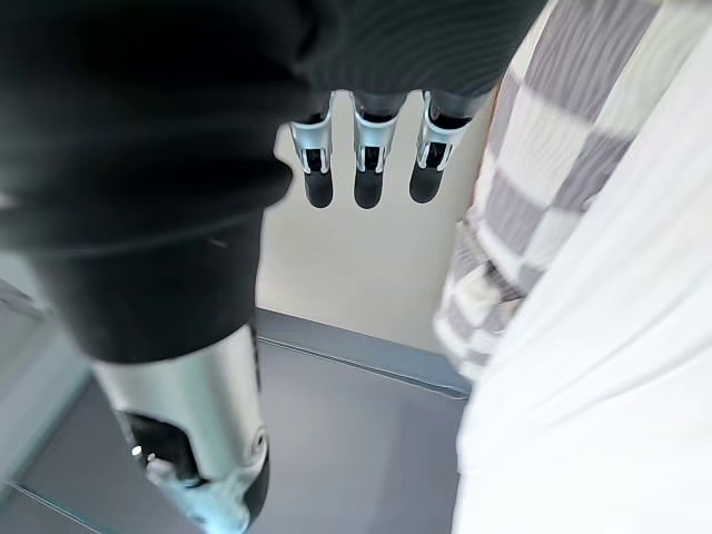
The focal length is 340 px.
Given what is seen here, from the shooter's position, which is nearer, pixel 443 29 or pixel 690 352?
pixel 443 29

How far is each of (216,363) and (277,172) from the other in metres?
0.040

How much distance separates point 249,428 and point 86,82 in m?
0.074

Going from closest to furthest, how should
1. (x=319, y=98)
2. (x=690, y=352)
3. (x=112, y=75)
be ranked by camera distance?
(x=112, y=75) → (x=319, y=98) → (x=690, y=352)

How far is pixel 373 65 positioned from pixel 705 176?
251mm

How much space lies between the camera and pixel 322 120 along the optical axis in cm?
13.7

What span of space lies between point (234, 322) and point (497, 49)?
7.5cm

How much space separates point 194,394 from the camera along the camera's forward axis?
69 millimetres

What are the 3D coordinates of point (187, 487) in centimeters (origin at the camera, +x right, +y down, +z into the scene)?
(-3.7, 4.8, 7.7)

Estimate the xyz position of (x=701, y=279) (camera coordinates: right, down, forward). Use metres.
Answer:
(0.215, 0.000, 0.200)

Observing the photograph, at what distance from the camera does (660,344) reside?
0.226m

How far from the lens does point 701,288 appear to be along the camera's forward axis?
0.200 m

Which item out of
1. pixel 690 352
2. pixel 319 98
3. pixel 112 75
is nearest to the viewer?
pixel 112 75

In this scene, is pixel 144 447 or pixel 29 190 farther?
pixel 144 447

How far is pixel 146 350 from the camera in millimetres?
63

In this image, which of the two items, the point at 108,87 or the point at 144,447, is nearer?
the point at 108,87

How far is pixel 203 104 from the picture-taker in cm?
4.7

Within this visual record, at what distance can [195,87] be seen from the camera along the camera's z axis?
46mm

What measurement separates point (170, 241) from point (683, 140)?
0.980ft

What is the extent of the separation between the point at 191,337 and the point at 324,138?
0.112m

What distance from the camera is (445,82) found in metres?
0.069

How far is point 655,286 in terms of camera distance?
0.750 feet

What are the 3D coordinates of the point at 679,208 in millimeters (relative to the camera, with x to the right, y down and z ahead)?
(213, -46, 212)
